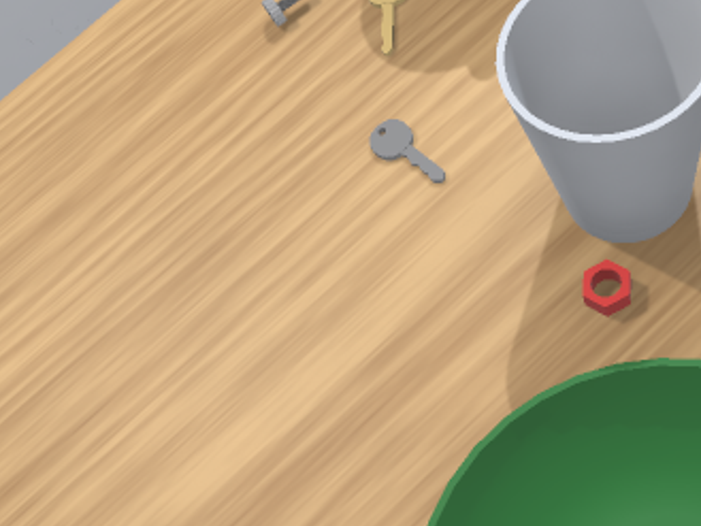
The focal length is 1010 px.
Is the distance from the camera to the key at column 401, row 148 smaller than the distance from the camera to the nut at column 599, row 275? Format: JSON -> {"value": false}
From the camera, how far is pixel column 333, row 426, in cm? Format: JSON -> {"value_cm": 43.3}
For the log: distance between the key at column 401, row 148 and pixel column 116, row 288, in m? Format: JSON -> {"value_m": 0.153}
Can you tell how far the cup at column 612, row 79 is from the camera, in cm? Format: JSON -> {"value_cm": 42.1}
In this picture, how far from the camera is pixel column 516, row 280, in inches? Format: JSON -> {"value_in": 17.2}
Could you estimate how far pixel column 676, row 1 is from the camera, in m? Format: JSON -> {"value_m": 0.370}
